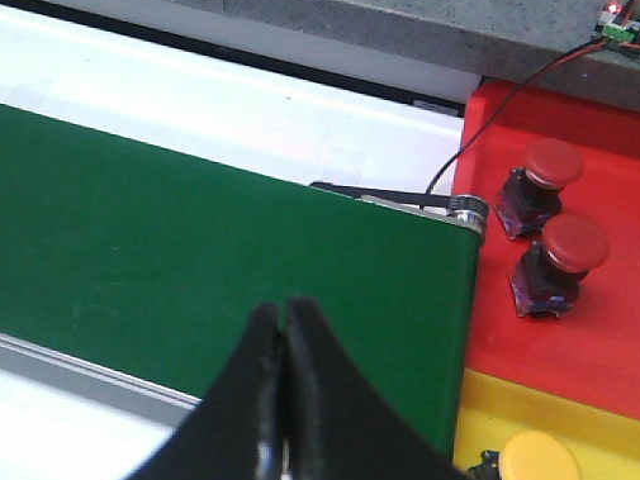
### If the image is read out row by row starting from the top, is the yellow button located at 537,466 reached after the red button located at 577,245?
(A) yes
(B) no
A

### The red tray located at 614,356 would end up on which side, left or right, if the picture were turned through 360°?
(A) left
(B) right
B

